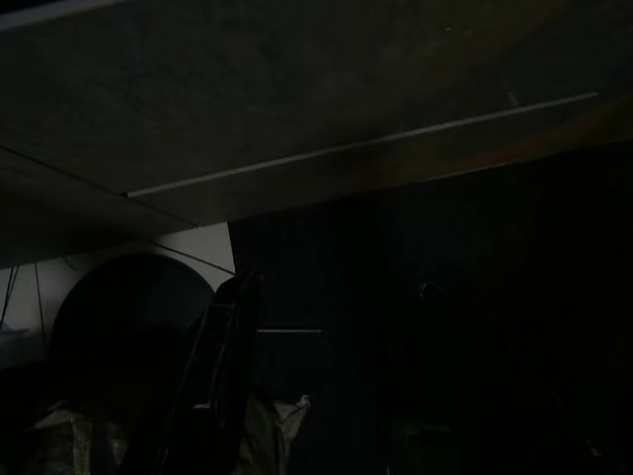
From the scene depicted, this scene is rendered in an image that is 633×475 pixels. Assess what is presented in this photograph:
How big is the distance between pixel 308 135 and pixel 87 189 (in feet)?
0.743

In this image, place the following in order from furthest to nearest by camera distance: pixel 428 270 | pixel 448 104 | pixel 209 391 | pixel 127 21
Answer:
1. pixel 428 270
2. pixel 448 104
3. pixel 127 21
4. pixel 209 391

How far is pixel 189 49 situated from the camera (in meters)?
0.212

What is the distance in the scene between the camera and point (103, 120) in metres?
0.267

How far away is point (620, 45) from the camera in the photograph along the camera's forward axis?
31.6 cm

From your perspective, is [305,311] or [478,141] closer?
[478,141]

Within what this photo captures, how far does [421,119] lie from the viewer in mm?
391

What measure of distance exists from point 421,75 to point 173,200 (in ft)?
1.105

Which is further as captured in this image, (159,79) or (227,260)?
(227,260)

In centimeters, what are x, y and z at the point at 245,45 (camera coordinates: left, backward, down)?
(3.9, -21.9, -10.5)

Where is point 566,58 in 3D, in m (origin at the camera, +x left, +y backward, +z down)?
(-0.199, -0.319, -0.143)

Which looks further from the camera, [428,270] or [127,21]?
[428,270]

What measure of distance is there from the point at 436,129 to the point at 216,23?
295 mm

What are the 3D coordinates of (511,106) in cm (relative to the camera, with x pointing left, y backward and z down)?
(-19.9, -41.0, -13.3)

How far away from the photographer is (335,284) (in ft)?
2.451

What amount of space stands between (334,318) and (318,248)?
13.1 centimetres

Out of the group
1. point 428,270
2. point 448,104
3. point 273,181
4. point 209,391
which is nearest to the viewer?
point 209,391

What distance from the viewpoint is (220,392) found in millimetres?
70

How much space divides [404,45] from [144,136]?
197mm

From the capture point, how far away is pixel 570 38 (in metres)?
0.288

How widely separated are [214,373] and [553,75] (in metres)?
0.392

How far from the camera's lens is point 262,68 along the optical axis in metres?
0.244

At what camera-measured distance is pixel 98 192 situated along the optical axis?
0.418 meters
